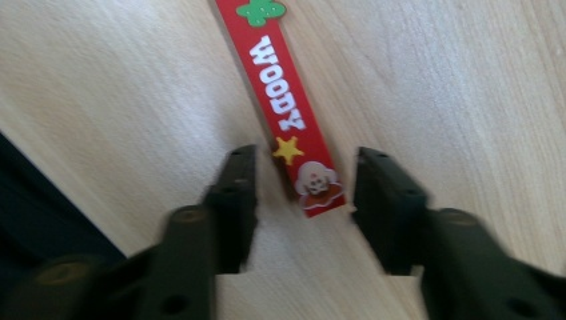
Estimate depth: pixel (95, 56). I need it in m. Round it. Estimated at 0.11 meters.
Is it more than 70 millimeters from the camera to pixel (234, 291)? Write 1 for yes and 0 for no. 1
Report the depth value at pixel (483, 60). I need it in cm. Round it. 12 centimeters.
